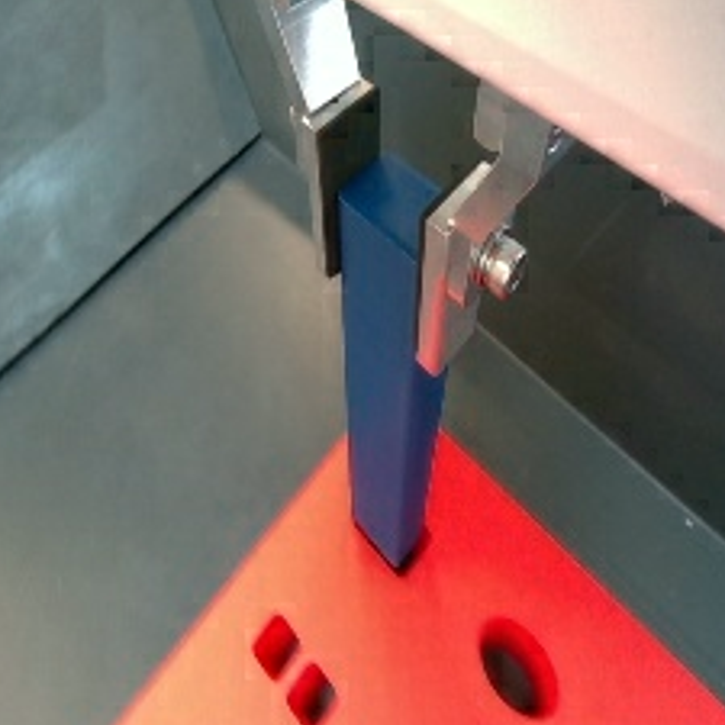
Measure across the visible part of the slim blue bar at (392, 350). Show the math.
Actual size ≈ 14.1 cm
Opposite edges: (386, 159), (400, 561)
Size in pixels = √((400 - 386)² + (561 - 159)²) = 402 px
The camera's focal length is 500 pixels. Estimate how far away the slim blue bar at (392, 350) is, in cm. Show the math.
Distance = focal length × actual size / size in pixels = 500 × 14.1 / 402 = 17.5 cm
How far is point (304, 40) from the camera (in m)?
0.121
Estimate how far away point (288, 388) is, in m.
0.349
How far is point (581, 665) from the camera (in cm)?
22.1
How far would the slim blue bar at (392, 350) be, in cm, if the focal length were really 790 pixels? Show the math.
Distance = focal length × actual size / size in pixels = 790 × 14.1 / 402 = 27.7 cm
